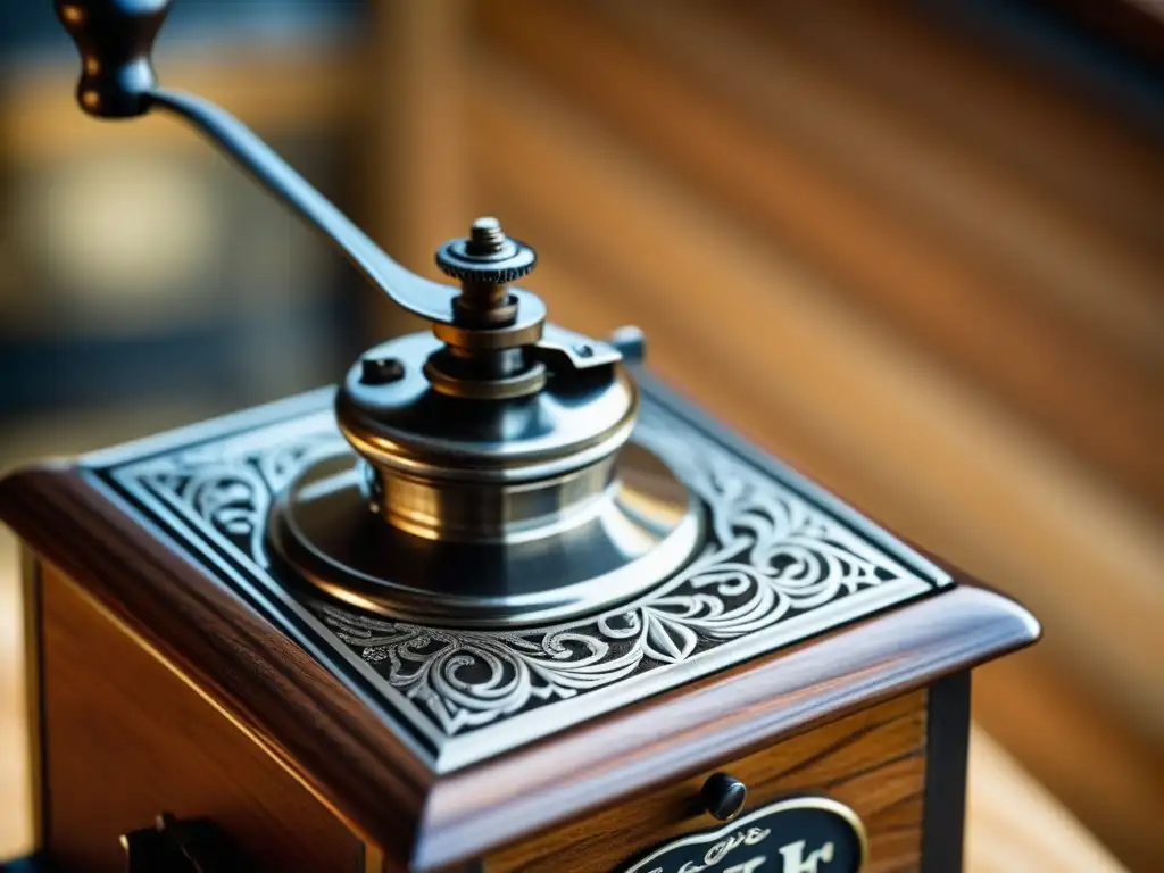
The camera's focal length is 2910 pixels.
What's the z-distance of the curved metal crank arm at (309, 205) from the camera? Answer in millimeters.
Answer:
It's roughly 537 millimeters from the lens.
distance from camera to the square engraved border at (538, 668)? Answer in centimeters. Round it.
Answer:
The depth is 49 centimeters.
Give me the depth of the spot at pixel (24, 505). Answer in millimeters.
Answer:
Maybe 543 millimeters.
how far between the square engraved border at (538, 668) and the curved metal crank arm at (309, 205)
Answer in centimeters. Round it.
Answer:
Just about 11 centimeters.
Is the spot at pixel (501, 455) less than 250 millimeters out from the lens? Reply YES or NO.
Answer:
NO
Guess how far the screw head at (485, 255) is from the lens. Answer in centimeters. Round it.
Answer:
About 51 centimeters from the camera.
